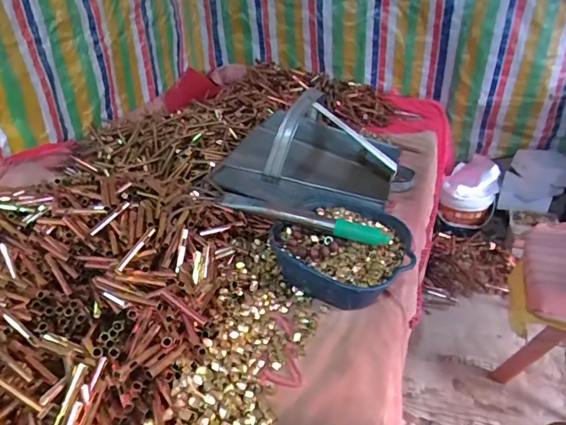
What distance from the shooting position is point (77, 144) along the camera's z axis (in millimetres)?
1193

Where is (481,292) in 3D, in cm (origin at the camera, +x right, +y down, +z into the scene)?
(66.0, 26.4, 140.8)

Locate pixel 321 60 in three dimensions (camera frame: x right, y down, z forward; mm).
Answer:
(148, -587, 1644)

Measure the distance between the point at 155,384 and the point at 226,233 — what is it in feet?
0.946

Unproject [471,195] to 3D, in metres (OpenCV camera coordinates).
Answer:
(0.702, -0.062, 1.584)

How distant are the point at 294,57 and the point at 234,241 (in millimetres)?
1093

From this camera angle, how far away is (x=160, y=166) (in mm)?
1038

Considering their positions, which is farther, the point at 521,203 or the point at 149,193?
the point at 521,203

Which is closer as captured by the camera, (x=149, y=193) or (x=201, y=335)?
(x=201, y=335)

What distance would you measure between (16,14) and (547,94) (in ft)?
5.740

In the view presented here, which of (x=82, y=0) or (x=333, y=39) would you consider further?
(x=333, y=39)

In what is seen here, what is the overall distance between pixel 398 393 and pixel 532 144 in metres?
1.449

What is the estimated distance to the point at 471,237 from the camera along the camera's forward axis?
161.9 centimetres

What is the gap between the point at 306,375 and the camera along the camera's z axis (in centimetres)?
56.3

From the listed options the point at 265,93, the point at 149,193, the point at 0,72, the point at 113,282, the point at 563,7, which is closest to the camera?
the point at 113,282

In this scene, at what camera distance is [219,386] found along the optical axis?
52.8 centimetres

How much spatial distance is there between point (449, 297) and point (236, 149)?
2.797 feet

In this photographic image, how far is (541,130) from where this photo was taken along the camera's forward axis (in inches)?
64.87

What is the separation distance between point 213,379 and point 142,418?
0.091 m

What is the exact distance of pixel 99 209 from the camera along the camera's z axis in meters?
0.704

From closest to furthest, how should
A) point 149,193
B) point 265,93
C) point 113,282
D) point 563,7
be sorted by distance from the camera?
1. point 113,282
2. point 149,193
3. point 265,93
4. point 563,7

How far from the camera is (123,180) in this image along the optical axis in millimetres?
815

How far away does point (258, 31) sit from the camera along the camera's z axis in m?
1.566
